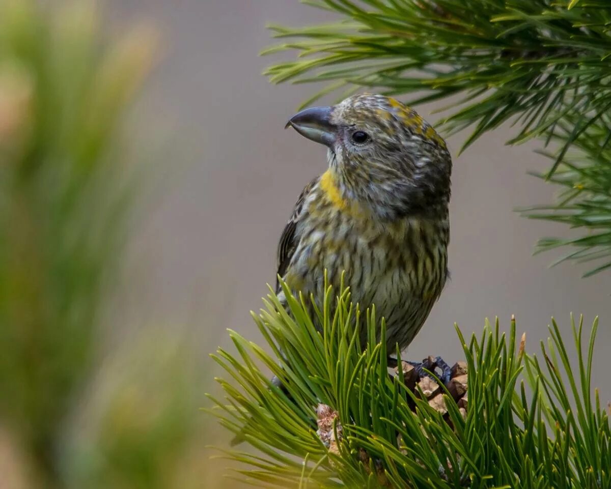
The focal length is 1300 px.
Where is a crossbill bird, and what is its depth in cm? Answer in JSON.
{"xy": [373, 216], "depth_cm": 54.2}
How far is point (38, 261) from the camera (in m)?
0.345
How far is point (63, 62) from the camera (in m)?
0.367
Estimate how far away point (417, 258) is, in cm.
53.7
